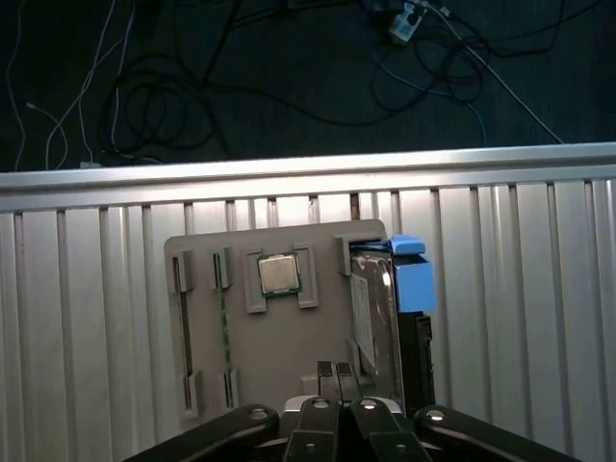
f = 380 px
Input: Depth ordering question: point <248, 349> in front of point <568, 126> relative to the camera?
Output: Yes.
Input: Estimate the real-world distance between the square silver chip @ <278, 275> and the grey slotted plastic tray @ <288, 346>. Use a full sentence.
Output: A straight line from the square silver chip @ <278, 275> to the grey slotted plastic tray @ <288, 346> would be 2.7 inches long.
Input: Point <333, 85> from point <90, 203>, distance? Tell me briefly.
Output: Point <333, 85> and point <90, 203> are 39.6 inches apart.
Input: Do you think point <480, 14> or point <283, 207> is closer to the camera? Use a full sentence.
Output: From the camera's viewpoint, the closer of point <480, 14> and point <283, 207> is point <283, 207>.
Input: Do you think point <333, 85> or the square silver chip @ <278, 275> is closer to the camera? Use a full sentence.
Output: Comparing point <333, 85> and the square silver chip @ <278, 275>, the smaller distance from the camera belongs to the square silver chip @ <278, 275>.
